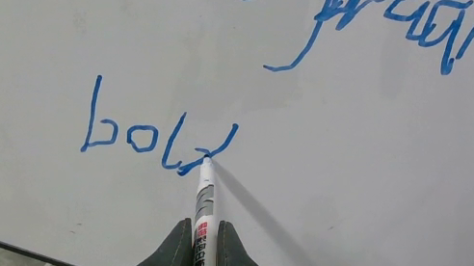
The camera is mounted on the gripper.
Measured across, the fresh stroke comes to 1.7 cm.
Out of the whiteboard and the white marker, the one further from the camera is the whiteboard.
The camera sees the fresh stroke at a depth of 21.4 cm.
